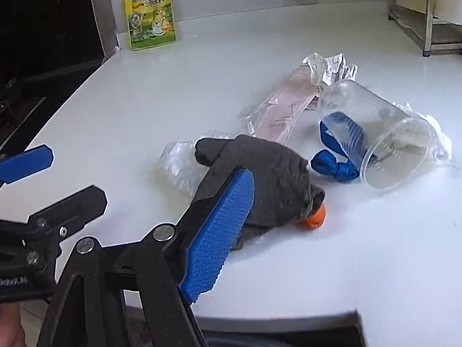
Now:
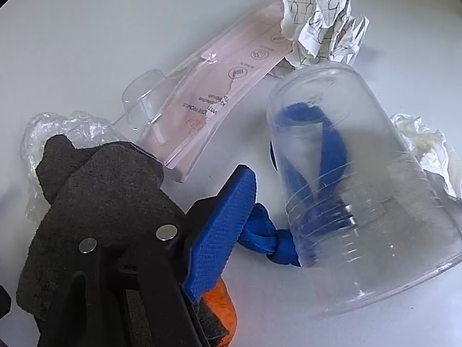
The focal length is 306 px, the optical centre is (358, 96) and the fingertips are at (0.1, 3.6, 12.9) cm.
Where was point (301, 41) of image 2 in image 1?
[324, 81]
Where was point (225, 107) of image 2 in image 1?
[293, 118]
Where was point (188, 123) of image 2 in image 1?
[275, 130]
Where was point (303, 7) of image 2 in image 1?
[319, 65]
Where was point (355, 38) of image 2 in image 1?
[352, 76]
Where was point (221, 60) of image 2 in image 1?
[281, 102]
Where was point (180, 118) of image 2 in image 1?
[268, 131]
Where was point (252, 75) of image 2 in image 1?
[301, 104]
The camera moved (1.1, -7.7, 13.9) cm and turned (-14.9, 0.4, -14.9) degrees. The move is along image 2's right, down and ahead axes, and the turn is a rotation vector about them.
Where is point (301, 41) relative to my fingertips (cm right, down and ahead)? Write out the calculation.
Match in image 1: (324, 81)
Lens distortion: small
With the camera's turn undone = (324, 81) rotated by (14.9, -0.4, 14.9) degrees = (336, -10)
Shift in y = -10 − 41 = -51 px
Pixels from centre = -10 − 96 = -106 px
Depth = (focal length × move down − pixels from centre × move ahead) / shift = (306 × (-7.7) − (-106) × 13.9) / (-51) = (-2356.2 − (-1473.4)) / (-51) = -882.8 / (-51) = 17.3 cm
Right of the camera = (x − centre x) × depth / focal length = (301 − 358) × 17.3 / 306 = -3.2 cm
Down from the camera = (y − centre y) × depth / focal length = (41 − 96) × 17.3 / 306 = -3.1 cm
Offset = (right, down, depth) − fingertips = (-3.2, -3.1, 17.3) − (0.1, 3.6, 12.9) = (-3.3, -6.7, 4.4) cm
Would closing now pinch that exact spot? no
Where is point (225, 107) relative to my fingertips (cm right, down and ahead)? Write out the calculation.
Match in image 1: (293, 118)
Lens distortion: small
With the camera's turn undone = (293, 118) rotated by (14.9, -0.4, 14.9) degrees = (296, 20)
Shift in y = 20 − 107 = -87 px
Pixels from centre = 20 − 96 = -76 px
Depth = (focal length × move down − pixels from centre × move ahead) / shift = (306 × (-7.7) − (-76) × 13.9) / (-87) = (-2356.2 − (-1056.4)) / (-87) = -1299.8 / (-87) = 14.9 cm
Right of the camera ≈ -7.0 cm
Down from the camera ≈ 0.6 cm
Offset = (right, down, depth) − fingertips = (-7.0, 0.6, 14.9) − (0.1, 3.6, 12.9) = (-7.1, -3.0, 2.0) cm
Would closing now pinch that exact spot? no
